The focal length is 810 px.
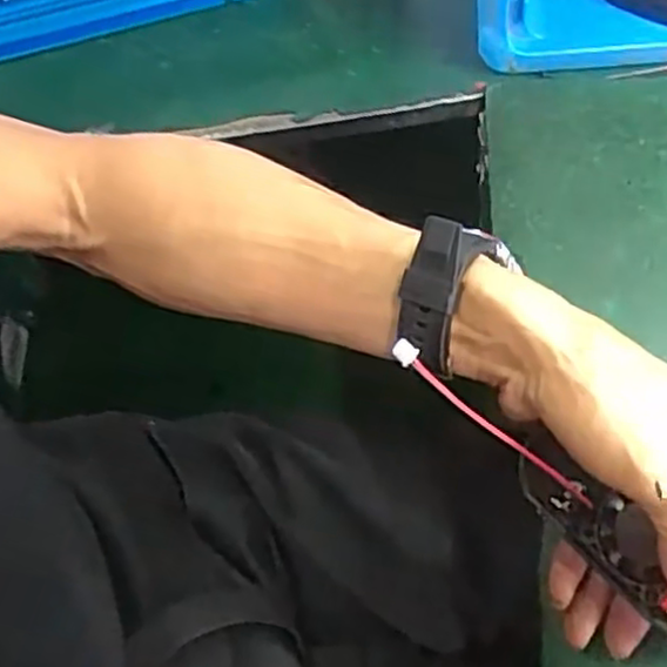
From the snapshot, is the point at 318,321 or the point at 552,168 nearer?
the point at 318,321

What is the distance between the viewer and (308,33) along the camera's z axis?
1.852 ft

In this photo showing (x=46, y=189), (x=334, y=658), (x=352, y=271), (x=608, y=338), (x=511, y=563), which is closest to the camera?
(x=608, y=338)

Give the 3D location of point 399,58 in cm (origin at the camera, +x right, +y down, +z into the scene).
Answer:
(4.6, -18.9, 53.4)

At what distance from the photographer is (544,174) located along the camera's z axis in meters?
0.47

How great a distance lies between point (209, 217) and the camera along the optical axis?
0.39 m

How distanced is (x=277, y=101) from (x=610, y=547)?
351 mm

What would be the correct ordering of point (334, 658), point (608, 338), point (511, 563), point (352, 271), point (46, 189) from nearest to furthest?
1. point (608, 338)
2. point (352, 271)
3. point (46, 189)
4. point (511, 563)
5. point (334, 658)

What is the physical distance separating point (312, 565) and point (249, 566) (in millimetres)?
38

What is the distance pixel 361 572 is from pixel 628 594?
177mm

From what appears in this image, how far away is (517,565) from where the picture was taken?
1.481ft

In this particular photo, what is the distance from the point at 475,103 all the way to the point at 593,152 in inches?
3.50

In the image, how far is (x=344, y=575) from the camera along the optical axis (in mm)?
476

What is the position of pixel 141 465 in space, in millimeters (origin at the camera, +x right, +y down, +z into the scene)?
(-108, 73, 503)

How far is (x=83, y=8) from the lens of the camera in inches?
22.72

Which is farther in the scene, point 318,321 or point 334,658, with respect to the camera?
point 334,658

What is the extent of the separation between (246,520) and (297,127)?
0.25 meters

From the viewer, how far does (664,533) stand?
0.31 metres

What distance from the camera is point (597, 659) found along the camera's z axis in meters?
0.36

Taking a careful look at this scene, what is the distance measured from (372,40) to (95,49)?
20.1 centimetres

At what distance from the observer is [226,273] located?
396mm

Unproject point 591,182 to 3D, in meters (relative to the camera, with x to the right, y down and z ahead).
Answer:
(0.154, -0.090, 0.460)

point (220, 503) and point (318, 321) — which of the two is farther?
point (220, 503)
